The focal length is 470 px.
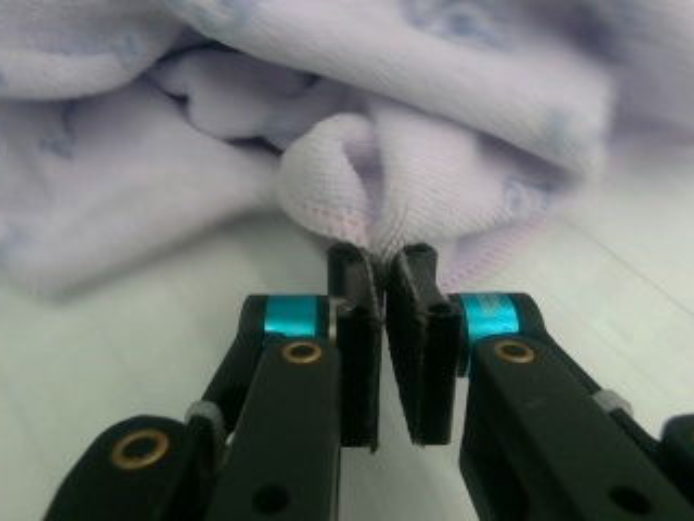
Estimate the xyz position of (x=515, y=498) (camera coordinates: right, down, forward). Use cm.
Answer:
(2.3, 3.2, 6.4)

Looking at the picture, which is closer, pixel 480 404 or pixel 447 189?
pixel 480 404

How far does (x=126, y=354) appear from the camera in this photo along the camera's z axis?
0.374ft

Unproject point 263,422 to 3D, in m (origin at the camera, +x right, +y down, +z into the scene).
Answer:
(-0.010, 0.019, 0.056)

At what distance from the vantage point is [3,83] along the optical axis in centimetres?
10.0

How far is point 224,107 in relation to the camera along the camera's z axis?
12.9 centimetres

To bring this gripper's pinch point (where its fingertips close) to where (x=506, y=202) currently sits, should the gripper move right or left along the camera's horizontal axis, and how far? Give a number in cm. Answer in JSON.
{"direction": "right", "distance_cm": 3.3}

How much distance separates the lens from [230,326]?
4.68 inches

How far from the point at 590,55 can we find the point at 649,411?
85 mm

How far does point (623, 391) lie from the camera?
0.377ft

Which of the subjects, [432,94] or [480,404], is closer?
[480,404]

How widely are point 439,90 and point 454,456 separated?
79mm

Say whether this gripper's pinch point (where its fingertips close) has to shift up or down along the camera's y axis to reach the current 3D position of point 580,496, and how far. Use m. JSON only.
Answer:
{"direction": "down", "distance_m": 0.017}

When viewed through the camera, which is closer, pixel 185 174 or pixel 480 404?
pixel 480 404

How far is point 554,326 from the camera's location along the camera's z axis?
12.3 cm

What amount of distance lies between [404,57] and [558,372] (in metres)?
0.070

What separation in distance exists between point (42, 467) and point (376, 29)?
0.120 meters

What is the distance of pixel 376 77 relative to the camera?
10.1 centimetres

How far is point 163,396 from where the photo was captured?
0.109 m

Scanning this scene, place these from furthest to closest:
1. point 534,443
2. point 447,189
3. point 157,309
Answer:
point 157,309 > point 447,189 > point 534,443

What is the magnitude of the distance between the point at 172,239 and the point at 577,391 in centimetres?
10.6

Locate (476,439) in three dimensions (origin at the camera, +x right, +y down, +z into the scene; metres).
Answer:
(0.020, 0.027, 0.073)

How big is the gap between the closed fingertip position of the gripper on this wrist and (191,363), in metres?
0.046

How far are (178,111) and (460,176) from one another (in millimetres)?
84

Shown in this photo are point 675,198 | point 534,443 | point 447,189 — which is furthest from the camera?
point 675,198

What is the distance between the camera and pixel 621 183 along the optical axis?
147mm

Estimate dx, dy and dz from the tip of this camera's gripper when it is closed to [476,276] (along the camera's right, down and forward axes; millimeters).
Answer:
(26, -2, 2)
